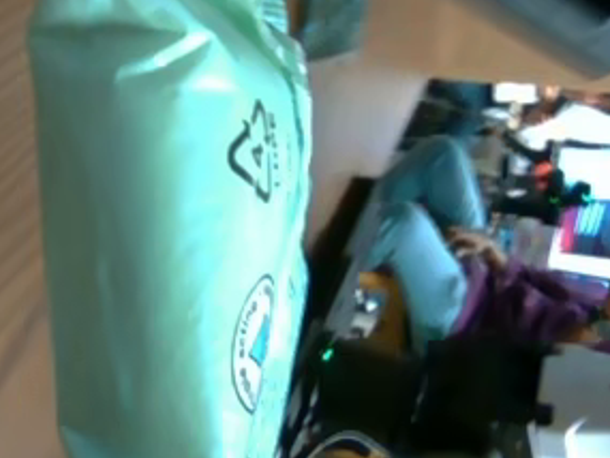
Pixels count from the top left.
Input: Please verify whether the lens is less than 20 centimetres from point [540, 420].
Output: No.
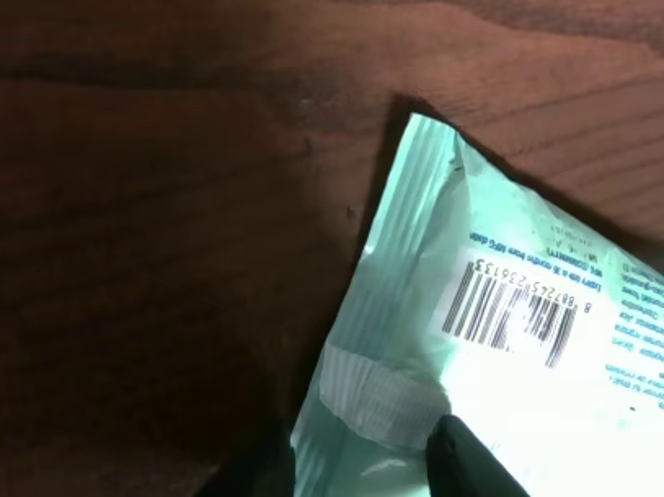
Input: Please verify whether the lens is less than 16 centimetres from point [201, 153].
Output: Yes.
